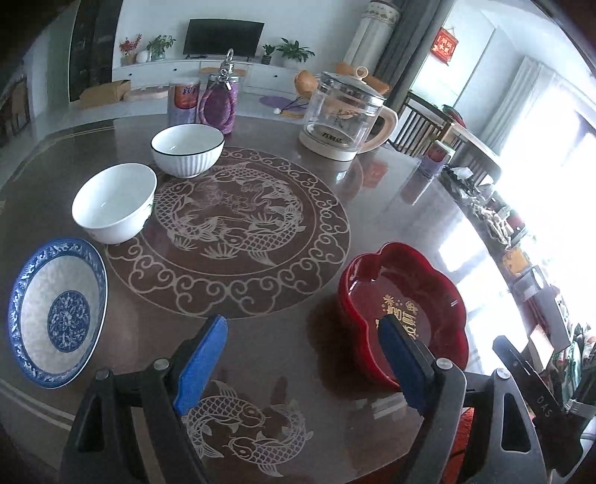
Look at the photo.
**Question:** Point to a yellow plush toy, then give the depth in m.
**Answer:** not in frame

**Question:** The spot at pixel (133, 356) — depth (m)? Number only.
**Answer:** 0.155

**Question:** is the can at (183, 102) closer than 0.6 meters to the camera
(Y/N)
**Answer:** Y

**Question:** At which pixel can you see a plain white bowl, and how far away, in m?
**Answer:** (114, 203), 0.213 meters

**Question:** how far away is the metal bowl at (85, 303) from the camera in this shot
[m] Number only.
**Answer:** metal bowl not found

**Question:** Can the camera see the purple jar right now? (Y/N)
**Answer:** Y

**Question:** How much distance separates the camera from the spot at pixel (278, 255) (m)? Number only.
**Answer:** 0.276

